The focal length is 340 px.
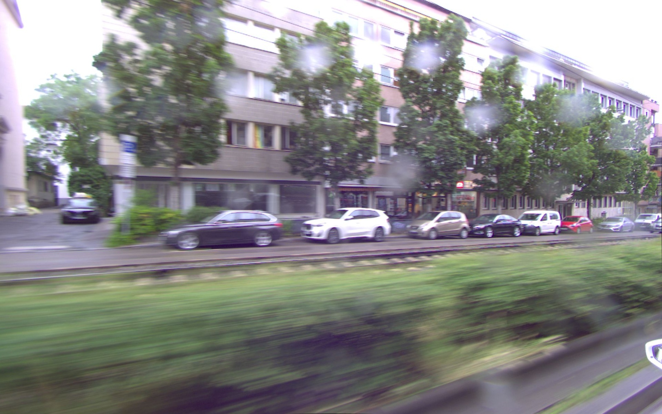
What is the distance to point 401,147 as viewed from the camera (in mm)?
21882

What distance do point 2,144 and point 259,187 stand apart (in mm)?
18360

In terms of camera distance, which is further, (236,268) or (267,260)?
(267,260)

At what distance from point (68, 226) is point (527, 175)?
34.2 meters

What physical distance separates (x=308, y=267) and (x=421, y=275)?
302 centimetres

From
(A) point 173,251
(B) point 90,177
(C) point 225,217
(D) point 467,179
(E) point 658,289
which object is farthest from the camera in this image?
(B) point 90,177

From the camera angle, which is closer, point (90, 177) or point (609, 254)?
point (609, 254)

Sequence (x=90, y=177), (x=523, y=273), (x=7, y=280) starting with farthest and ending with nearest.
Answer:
(x=90, y=177)
(x=7, y=280)
(x=523, y=273)

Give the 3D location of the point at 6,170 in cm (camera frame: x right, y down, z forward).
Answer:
(-2154, -246, 2236)

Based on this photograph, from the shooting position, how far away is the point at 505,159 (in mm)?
24175

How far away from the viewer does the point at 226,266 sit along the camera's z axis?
8.44 m

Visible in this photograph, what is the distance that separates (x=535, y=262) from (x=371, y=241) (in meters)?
12.4

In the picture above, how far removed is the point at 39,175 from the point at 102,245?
107 feet

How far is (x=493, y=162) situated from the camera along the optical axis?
1063 inches

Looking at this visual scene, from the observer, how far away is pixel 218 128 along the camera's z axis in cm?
1381

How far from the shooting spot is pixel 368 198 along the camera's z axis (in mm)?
25640

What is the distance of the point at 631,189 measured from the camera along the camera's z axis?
41.5 meters

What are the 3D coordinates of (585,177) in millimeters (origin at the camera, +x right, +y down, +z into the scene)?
(26028, -3181, 35093)

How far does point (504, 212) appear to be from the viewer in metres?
34.7

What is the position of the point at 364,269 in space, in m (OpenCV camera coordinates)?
(0.81, 1.48, 8.77)

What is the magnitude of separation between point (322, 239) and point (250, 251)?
17.1 ft

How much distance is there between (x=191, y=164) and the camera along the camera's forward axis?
1623cm
